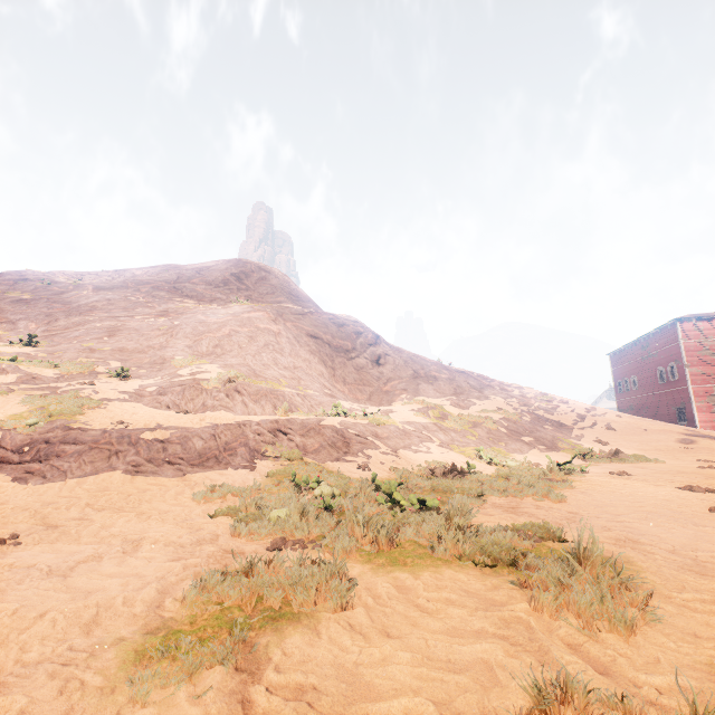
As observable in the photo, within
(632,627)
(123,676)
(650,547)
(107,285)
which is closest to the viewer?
(123,676)

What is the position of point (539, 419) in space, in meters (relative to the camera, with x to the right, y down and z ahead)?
(10.15, 3.47, 19.98)

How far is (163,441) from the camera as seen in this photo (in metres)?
8.76

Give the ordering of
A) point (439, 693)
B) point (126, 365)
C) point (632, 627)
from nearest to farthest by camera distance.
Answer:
point (439, 693), point (632, 627), point (126, 365)

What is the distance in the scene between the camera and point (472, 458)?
496 inches

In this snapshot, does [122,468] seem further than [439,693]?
Yes

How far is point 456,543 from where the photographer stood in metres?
3.78

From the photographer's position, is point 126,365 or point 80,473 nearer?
point 80,473

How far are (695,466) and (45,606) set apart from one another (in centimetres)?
1704

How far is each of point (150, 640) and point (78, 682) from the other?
0.40 meters

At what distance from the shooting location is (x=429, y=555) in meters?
3.77

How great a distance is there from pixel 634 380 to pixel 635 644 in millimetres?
49275

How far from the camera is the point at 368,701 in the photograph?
70.2 inches

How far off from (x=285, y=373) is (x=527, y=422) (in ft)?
42.0

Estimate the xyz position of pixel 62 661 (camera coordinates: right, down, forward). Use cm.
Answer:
(-171, 177, 207)

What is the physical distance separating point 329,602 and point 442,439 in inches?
467

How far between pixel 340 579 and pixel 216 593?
3.38 feet

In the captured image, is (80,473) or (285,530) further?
(80,473)

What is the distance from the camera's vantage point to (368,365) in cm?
2403

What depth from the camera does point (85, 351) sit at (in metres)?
15.4

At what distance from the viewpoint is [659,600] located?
8.32ft

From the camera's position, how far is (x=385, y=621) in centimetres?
250

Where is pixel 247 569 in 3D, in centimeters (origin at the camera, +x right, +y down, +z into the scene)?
(-101, 195, 329)
